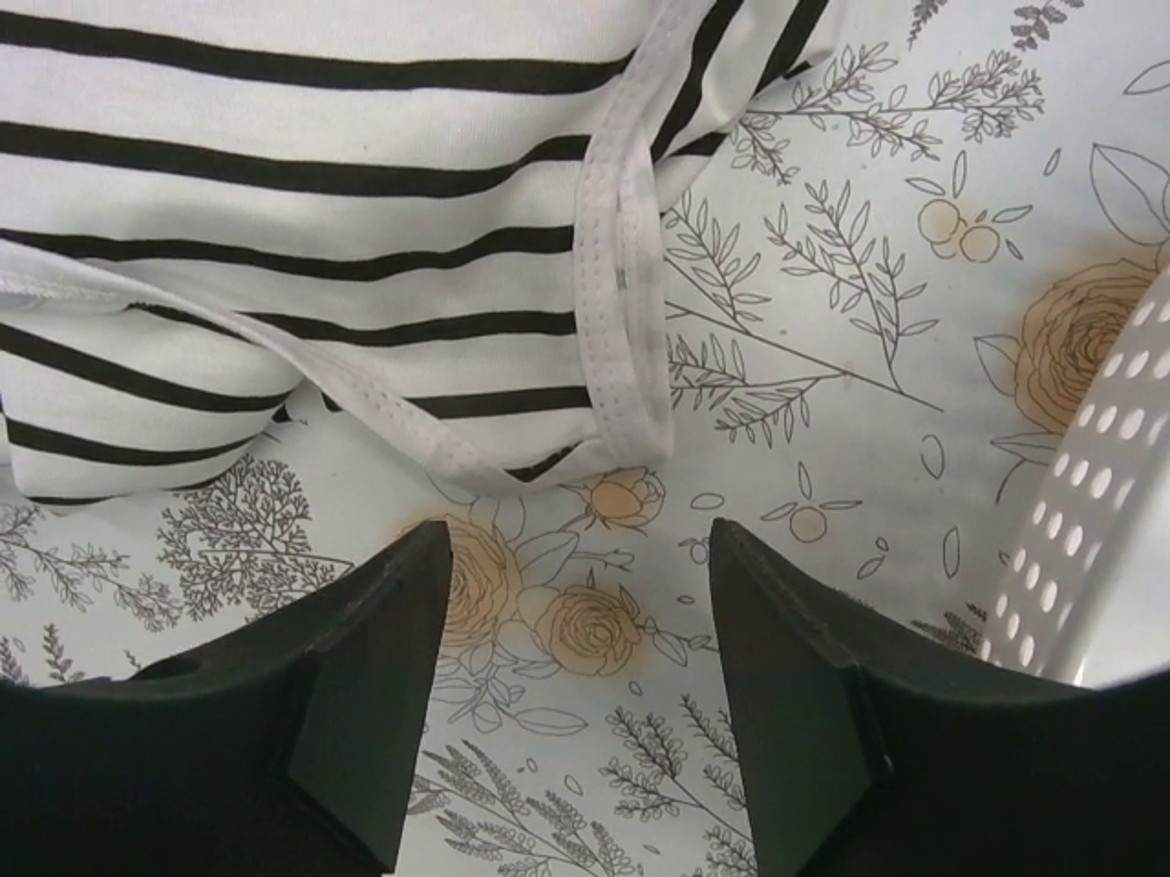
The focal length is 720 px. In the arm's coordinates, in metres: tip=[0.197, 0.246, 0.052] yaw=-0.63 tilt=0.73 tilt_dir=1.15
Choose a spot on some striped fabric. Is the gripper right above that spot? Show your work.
Striped fabric: pixel (392, 205)
Spot straight below the gripper: (609, 496)
Error right in the image ~ -0.032 m
Error up in the image ~ 0.066 m
Image right, in the arm's axes = (cos(yaw), sin(yaw)) = (cos(-0.63), sin(-0.63)) = (0.808, -0.589)
Image up, in the arm's axes = (-sin(yaw), cos(yaw)) = (0.589, 0.808)
Move = error right * image right + error up * image up = -0.032 * (0.808, -0.589) + 0.066 * (0.589, 0.808) = (0.013, 0.072) m
New position = tip + move = (0.197, 0.246) + (0.013, 0.072) = (0.210, 0.318) m
Length of the move = sqrt(0.013**2 + 0.072**2) = 0.073 m
Lined up (within 0.02 m)? 0.073 >= 0.02, so no
